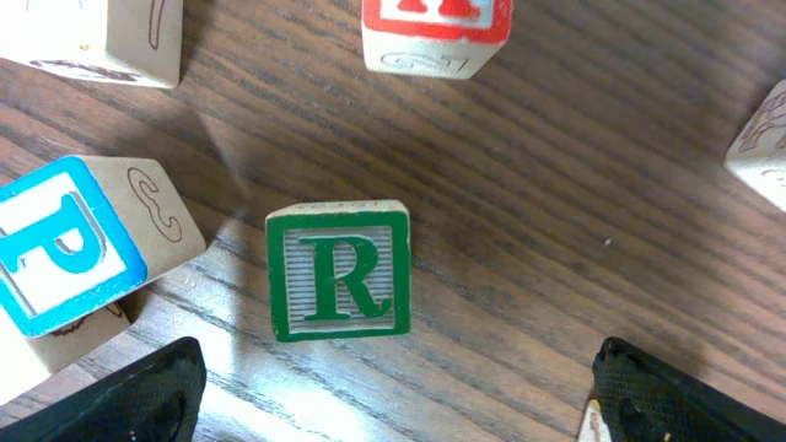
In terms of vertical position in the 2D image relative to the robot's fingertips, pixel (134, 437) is further down.
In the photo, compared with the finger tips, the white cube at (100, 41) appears higher.
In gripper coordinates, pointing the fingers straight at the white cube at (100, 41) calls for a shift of 56 mm left and 70 mm up.
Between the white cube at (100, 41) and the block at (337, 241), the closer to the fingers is the block.
